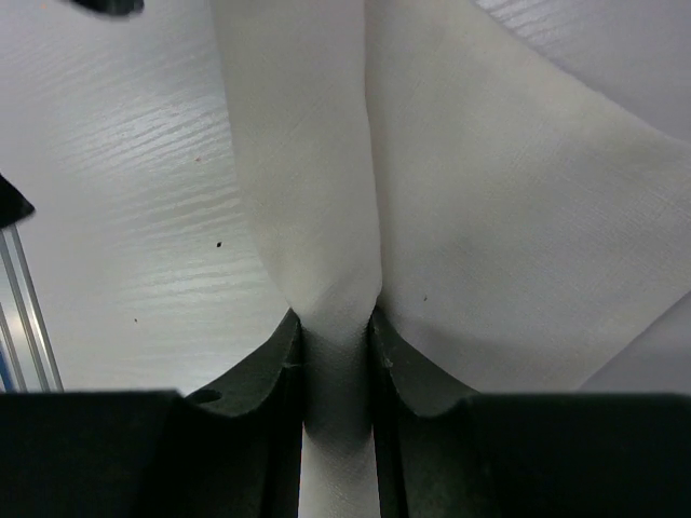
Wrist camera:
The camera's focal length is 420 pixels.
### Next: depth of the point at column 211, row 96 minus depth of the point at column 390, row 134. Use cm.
Just about 3 cm.

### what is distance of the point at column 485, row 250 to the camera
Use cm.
Close to 13 cm.

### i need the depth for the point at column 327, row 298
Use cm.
The depth is 14 cm.

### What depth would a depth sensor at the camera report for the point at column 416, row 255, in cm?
14 cm, roughly.

